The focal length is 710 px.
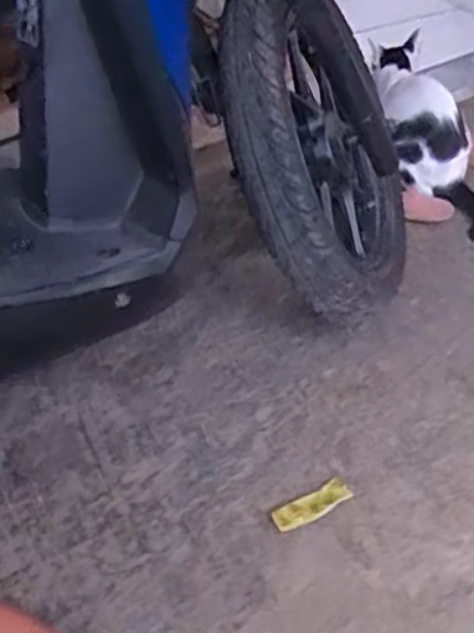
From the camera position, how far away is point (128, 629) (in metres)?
0.73

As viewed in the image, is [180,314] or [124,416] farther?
[180,314]

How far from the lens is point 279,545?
0.81 m

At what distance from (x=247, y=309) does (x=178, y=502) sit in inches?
13.52

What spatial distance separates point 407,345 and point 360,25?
39.83 inches

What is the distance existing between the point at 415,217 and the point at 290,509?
0.66 m

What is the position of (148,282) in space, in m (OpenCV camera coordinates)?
(-0.091, -0.034, 0.721)

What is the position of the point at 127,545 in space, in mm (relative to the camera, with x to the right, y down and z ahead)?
(-129, 270, 809)

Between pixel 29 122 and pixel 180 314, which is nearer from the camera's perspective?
pixel 180 314

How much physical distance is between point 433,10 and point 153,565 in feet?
4.96

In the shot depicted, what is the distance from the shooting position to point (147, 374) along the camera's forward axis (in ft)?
3.33

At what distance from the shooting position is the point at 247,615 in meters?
0.74

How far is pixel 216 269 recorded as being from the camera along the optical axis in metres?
1.16

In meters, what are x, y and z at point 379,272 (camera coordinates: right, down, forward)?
(0.206, -0.063, 1.042)

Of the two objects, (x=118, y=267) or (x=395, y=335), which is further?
(x=395, y=335)

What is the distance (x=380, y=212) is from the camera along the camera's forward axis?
1086 millimetres

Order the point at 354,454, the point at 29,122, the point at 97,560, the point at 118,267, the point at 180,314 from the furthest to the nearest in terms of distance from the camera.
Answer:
the point at 29,122 → the point at 180,314 → the point at 354,454 → the point at 97,560 → the point at 118,267

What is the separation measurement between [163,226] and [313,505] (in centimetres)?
37.8

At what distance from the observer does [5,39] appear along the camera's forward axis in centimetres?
129.0

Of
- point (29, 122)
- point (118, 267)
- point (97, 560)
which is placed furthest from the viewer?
point (29, 122)

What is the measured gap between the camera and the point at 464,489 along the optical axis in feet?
2.87

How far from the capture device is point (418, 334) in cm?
106.6

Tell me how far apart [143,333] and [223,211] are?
13.07 inches
